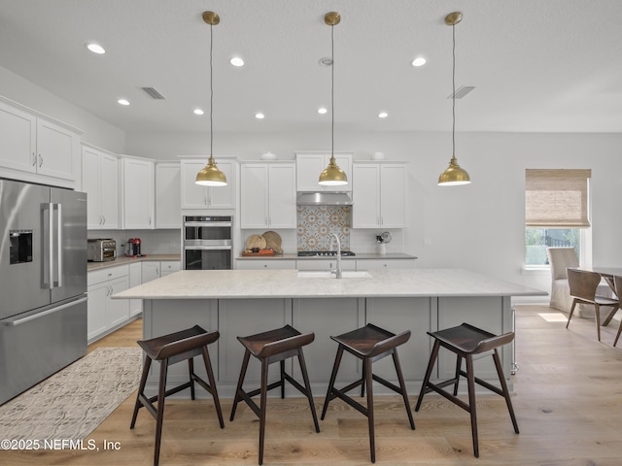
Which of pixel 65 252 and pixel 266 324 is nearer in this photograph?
pixel 266 324

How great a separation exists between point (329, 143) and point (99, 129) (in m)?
3.53

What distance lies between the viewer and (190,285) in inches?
92.0

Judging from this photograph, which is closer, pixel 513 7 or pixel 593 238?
pixel 513 7

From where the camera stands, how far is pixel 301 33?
2.46m

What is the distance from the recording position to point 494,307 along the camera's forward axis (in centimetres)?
241

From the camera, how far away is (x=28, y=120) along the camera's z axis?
2600 mm

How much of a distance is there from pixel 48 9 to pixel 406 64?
2946 mm

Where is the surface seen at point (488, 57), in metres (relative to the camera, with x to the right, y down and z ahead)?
(1.65, -1.63, 2.80)

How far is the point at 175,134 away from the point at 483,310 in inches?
200

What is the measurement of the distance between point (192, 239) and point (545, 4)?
14.6 ft

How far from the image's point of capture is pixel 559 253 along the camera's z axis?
15.8 ft

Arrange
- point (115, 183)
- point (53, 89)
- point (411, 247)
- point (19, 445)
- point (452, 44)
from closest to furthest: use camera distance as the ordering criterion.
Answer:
point (19, 445) < point (452, 44) < point (53, 89) < point (115, 183) < point (411, 247)

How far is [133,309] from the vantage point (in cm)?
433

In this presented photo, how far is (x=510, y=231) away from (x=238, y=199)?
4590 millimetres

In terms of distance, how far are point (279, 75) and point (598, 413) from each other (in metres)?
3.97

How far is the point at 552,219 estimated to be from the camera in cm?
516

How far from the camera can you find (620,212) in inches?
200

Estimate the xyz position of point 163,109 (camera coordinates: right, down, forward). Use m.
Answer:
(-1.99, -1.68, 4.06)

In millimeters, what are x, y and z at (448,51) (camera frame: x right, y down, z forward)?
(1242, -1637, 2713)

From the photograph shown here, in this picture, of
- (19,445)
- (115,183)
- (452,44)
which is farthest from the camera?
(115,183)

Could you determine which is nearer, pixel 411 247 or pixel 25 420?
pixel 25 420

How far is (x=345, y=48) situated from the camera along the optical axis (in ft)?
8.74
